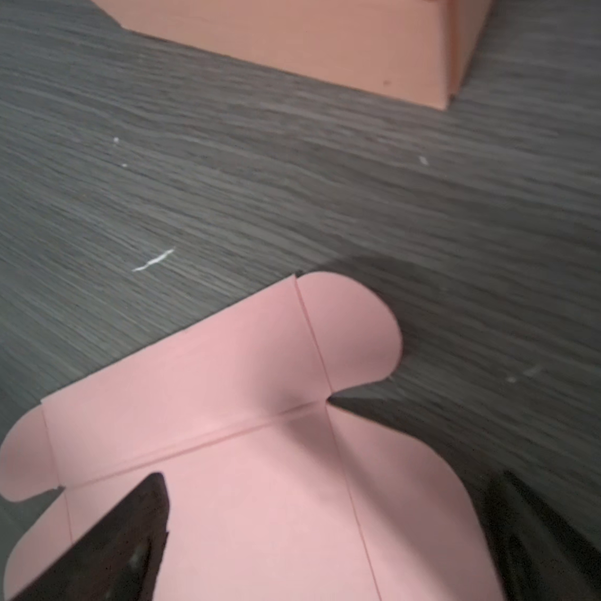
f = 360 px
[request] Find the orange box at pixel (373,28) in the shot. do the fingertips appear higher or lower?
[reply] lower
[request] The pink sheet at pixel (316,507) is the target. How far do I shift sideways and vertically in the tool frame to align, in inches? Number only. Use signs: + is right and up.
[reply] [-0.1, -0.9]
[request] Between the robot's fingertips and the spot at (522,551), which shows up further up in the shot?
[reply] the robot's fingertips
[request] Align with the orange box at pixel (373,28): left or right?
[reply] right
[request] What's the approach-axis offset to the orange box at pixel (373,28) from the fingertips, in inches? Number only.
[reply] 1.5
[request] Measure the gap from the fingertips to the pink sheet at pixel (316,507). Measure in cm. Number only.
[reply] 2.7
